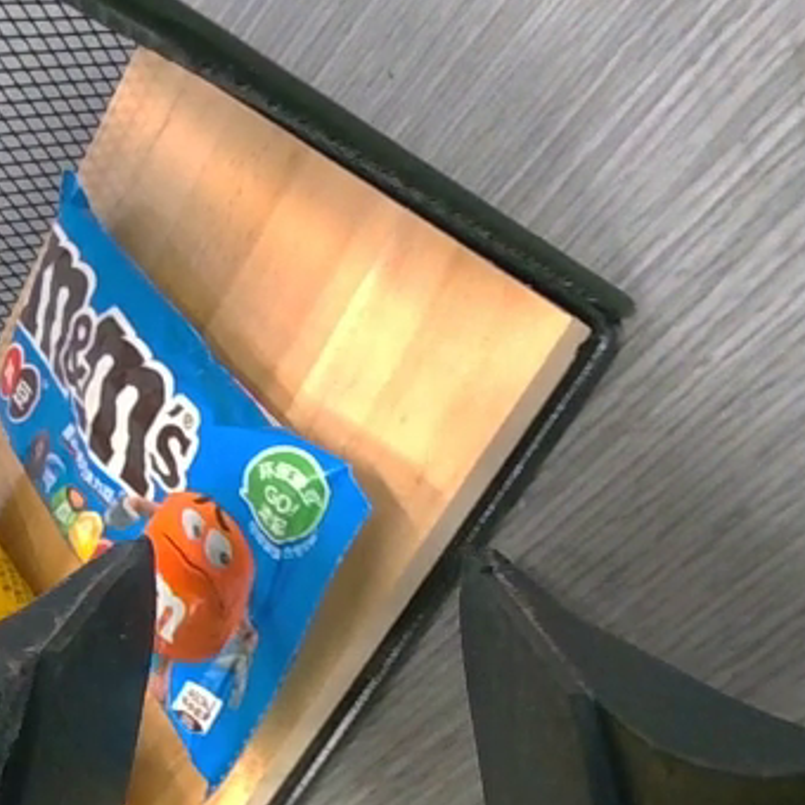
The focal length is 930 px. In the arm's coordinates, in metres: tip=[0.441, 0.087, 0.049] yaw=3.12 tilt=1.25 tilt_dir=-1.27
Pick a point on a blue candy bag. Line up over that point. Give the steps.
Blue candy bag: pixel (133, 429)
Where the gripper would land: (310, 575)
Offset right in the picture ≈ -0.043 m
Offset up in the picture ≈ 0.032 m
Picture right, in the arm's axes = (cos(yaw), sin(yaw)) = (cos(3.12), sin(3.12)) = (-1.000, 0.022)
Picture up, in the arm's axes = (-sin(yaw), cos(yaw)) = (-0.022, -1.000)
Move = offset right · picture right + offset up · picture up = -0.043 · (-1.000, 0.022) + 0.032 · (-0.022, -1.000) = (0.042, -0.033) m
Target = tip + move = (0.441, 0.087) + (0.042, -0.033) = (0.483, 0.054) m
Distance to move = √(0.042² + (-0.033)²) = 0.053 m
Lined up already (within 0.02 m)? 0.053 ≥ 0.02, so no
